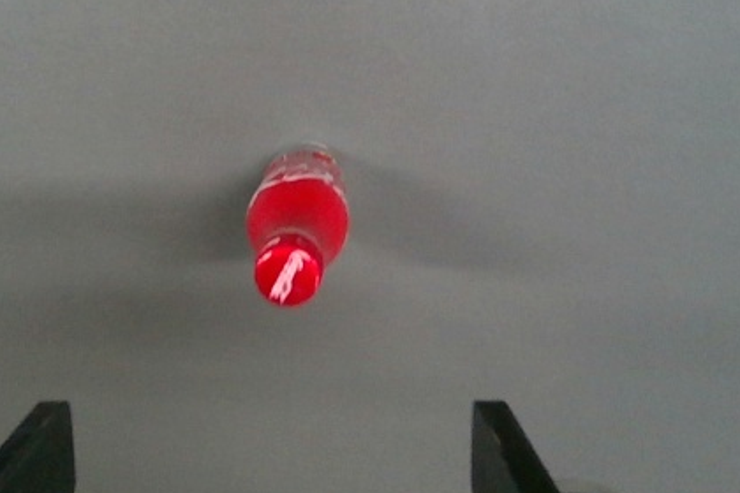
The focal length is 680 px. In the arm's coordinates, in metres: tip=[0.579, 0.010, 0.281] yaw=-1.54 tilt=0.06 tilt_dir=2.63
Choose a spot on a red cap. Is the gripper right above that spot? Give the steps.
Red cap: pixel (289, 263)
Spot straight below the gripper: (292, 264)
Gap right in the picture ≈ -0.001 m
Gap up in the picture ≈ 0.001 m
Picture right, in the arm's axes = (cos(yaw), sin(yaw)) = (cos(-1.54), sin(-1.54)) = (0.031, -1.000)
Picture up, in the arm's axes = (-sin(yaw), cos(yaw)) = (1.000, 0.031)
Move = gap right * picture right + gap up * picture up = -0.001 * (0.031, -1.000) + 0.001 * (1.000, 0.031) = (0.001, 0.001) m
New position = tip + move = (0.579, 0.010) + (0.001, 0.001) = (0.580, 0.011) m
Length of the move = sqrt(0.001^2 + 0.001^2) = 0.001 m
Lined up (within 0.02 m)? 0.001 < 0.02, so yes
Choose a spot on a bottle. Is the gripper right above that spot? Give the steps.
Bottle: pixel (296, 219)
Spot straight below the gripper: (292, 264)
Gap right in the picture ≈ 0.000 m
Gap up in the picture ≈ 0.011 m
Picture right, in the arm's axes = (cos(yaw), sin(yaw)) = (cos(-1.54), sin(-1.54)) = (0.031, -1.000)
Picture up, in the arm's axes = (-sin(yaw), cos(yaw)) = (1.000, 0.031)
Move = gap right * picture right + gap up * picture up = 0.000 * (0.031, -1.000) + 0.011 * (1.000, 0.031) = (0.011, 0.000) m
New position = tip + move = (0.579, 0.010) + (0.011, 0.000) = (0.590, 0.010) m
Length of the move = sqrt(0.011^2 + 0.000^2) = 0.011 m
Lined up (within 0.02 m)? 0.011 < 0.02, so yes
